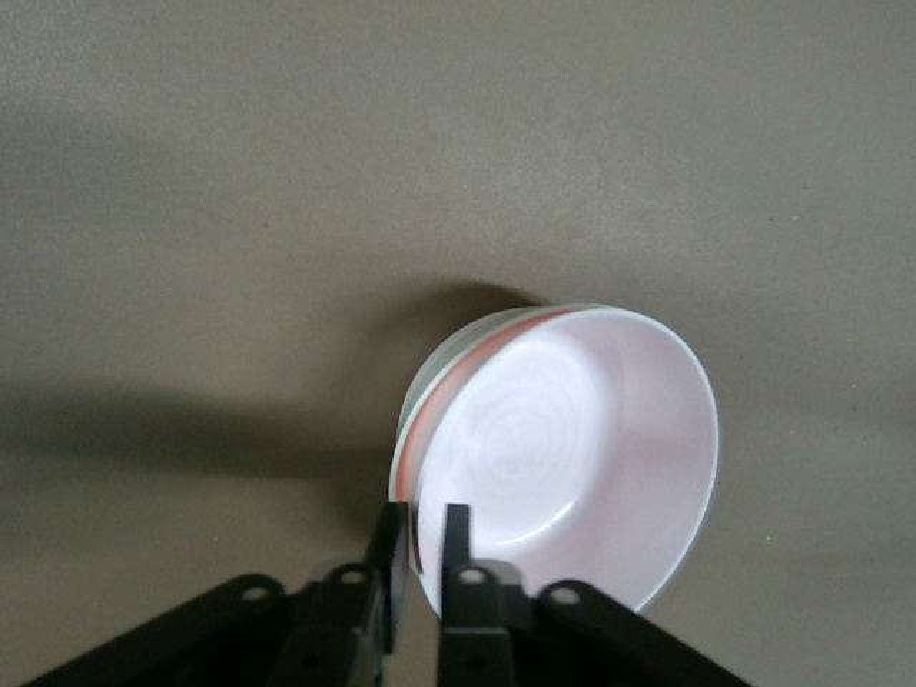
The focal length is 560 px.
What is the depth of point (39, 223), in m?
0.16
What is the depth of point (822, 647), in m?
0.34
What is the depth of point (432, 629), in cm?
24.5
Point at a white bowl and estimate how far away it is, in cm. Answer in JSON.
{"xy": [564, 421], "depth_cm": 22.4}
